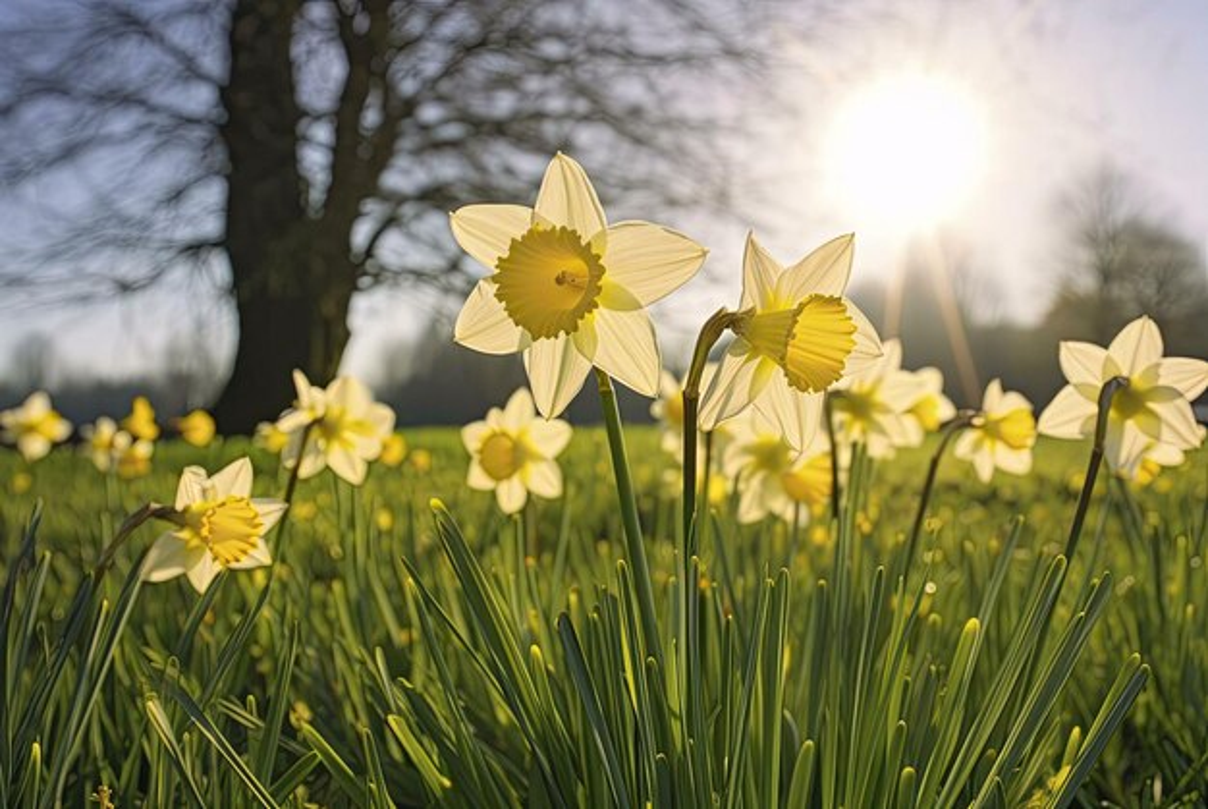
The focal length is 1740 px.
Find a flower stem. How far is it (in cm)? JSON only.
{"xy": [628, 508], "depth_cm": 60.1}
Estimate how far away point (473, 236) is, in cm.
62.4
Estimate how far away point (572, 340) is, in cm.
62.7
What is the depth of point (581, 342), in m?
0.623
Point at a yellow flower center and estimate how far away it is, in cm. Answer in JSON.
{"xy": [805, 340], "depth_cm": 62.9}
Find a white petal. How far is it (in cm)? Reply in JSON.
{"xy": [651, 259], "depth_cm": 61.8}
